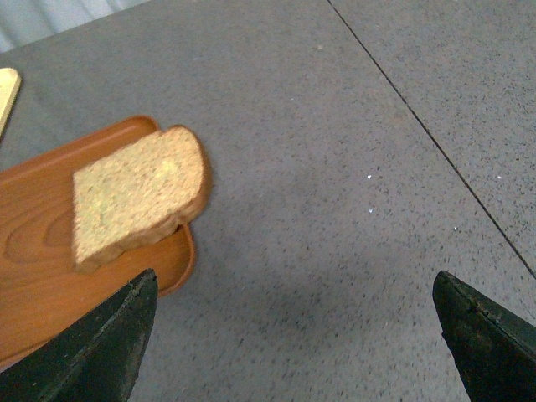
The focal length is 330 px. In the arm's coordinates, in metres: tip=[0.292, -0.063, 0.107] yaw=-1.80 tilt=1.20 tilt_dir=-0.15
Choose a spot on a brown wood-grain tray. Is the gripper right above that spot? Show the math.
Brown wood-grain tray: pixel (45, 296)
Going straight down, the gripper lands at: (323, 382)
Gap right in the picture ~ -0.240 m
Gap up in the picture ~ 0.071 m
Picture right, in the arm's axes = (cos(yaw), sin(yaw)) = (cos(-1.80), sin(-1.80)) = (-0.227, -0.974)
Picture up, in the arm's axes = (-sin(yaw), cos(yaw)) = (0.974, -0.227)
Move = gap right * picture right + gap up * picture up = -0.240 * (-0.227, -0.974) + 0.071 * (0.974, -0.227) = (0.124, 0.218) m
Target = tip + move = (0.292, -0.063) + (0.124, 0.218) = (0.416, 0.155) m
Distance to move = sqrt(0.124**2 + 0.218**2) = 0.251 m
Lined up (within 0.02 m)? 0.251 >= 0.02, so no
